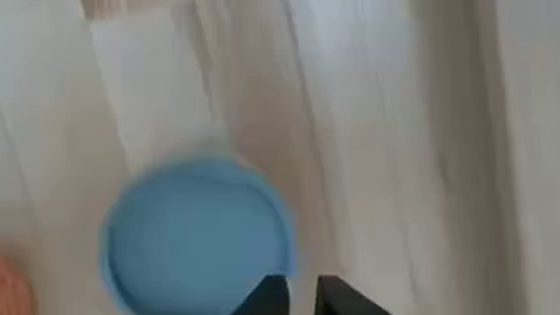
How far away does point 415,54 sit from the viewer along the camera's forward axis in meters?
0.219

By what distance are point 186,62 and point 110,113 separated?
3.7cm

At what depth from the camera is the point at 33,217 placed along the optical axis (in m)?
0.214

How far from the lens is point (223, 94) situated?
0.214 metres

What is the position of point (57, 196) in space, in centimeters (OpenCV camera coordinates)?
(-9.3, 1.6, 21.3)

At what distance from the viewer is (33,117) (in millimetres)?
208

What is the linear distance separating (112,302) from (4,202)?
0.204 feet

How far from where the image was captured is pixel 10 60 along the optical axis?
20.4 centimetres

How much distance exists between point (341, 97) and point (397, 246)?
0.069 m

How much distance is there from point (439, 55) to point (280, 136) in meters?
0.072

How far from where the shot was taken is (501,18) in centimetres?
21.9

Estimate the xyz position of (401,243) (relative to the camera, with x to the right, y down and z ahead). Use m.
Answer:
(0.053, 0.038, 0.230)

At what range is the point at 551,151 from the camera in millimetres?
228

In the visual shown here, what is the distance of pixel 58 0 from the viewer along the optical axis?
0.203 meters

